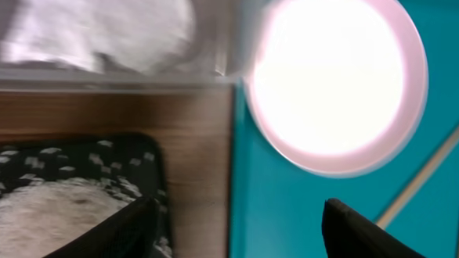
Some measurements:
[request] If the hand keeps moving straight where it points, how far until the fingertips are level with the thin wooden chopstick seen at (411, 188)? Use cm. Digits only.
[reply] 15.1
[request] How far forward is the white plate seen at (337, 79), measured from the fingertips along where the gripper points? Use cm. Digits only.
[reply] 17.6
[request] lateral offset of the thin wooden chopstick seen at (411, 188) from the gripper fingers? Use cm.
[reply] right by 19.3
[request] Gripper needs to go left or right to reach the white plate?
[reply] right
